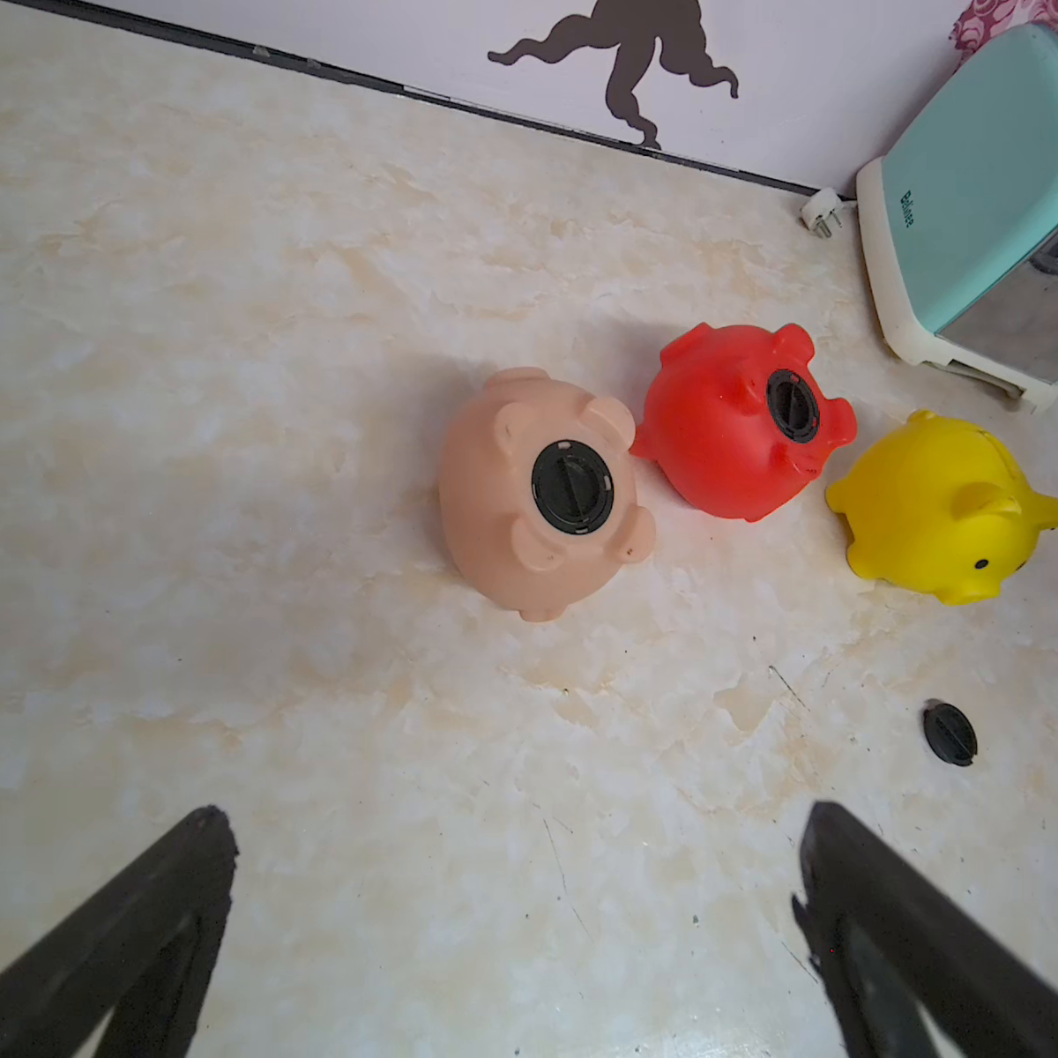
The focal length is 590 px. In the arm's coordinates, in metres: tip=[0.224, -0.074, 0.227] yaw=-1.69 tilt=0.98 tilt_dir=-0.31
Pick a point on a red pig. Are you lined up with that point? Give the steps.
Red pig: pixel (742, 431)
Spot straight below the gripper: (392, 841)
Gap right in the picture ≈ 0.171 m
Gap up in the picture ≈ 0.192 m
Picture right, in the arm's axes = (cos(yaw), sin(yaw)) = (cos(-1.69), sin(-1.69)) = (-0.119, -0.993)
Picture up, in the arm's axes = (-sin(yaw), cos(yaw)) = (0.993, -0.119)
Move = gap right · picture right + gap up · picture up = 0.171 · (-0.119, -0.993) + 0.192 · (0.993, -0.119) = (0.170, -0.193) m
Target = tip + move = (0.224, -0.074) + (0.170, -0.193) = (0.394, -0.267) m
Distance to move = √(0.170² + (-0.193)²) = 0.257 m
Lined up (within 0.02 m)? 0.257 ≥ 0.02, so no
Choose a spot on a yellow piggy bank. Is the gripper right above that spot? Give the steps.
Yellow piggy bank: pixel (942, 509)
Spot straight below the gripper: (392, 841)
Gap right in the picture ≈ 0.318 m
Gap up in the picture ≈ 0.170 m
Picture right, in the arm's axes = (cos(yaw), sin(yaw)) = (cos(-1.69), sin(-1.69)) = (-0.119, -0.993)
Picture up, in the arm's axes = (-sin(yaw), cos(yaw)) = (0.993, -0.119)
Move = gap right · picture right + gap up · picture up = 0.318 · (-0.119, -0.993) + 0.170 · (0.993, -0.119) = (0.131, -0.336) m
Target = tip + move = (0.224, -0.074) + (0.131, -0.336) = (0.355, -0.410) m
Distance to move = √(0.131² + (-0.336)²) = 0.361 m
Lined up (within 0.02 m)? 0.361 ≥ 0.02, so no
